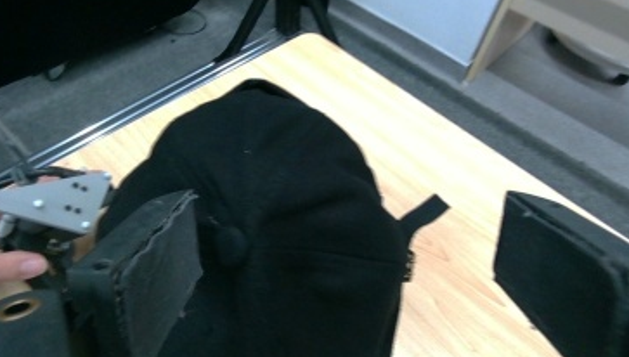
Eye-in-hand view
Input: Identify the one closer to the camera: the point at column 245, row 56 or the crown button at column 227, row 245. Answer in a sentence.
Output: Of the point at column 245, row 56 and the crown button at column 227, row 245, the one in front from the camera's view is the crown button at column 227, row 245.
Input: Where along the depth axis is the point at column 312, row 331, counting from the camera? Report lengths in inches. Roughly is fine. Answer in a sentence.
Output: The distance between the lens and the point at column 312, row 331 is 7 inches.
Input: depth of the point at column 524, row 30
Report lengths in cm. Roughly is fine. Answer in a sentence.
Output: From the viewpoint of this photo, the point at column 524, row 30 is 172 centimetres away.
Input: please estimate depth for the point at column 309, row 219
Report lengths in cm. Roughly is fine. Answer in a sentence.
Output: In camera coordinates, the point at column 309, row 219 has a depth of 16 centimetres.
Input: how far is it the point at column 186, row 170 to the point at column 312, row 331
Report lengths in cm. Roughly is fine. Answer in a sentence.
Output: A straight line from the point at column 186, row 170 to the point at column 312, row 331 would be 9 centimetres long.
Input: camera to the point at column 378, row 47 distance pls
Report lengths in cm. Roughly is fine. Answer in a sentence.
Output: The distance from the camera to the point at column 378, row 47 is 172 centimetres.
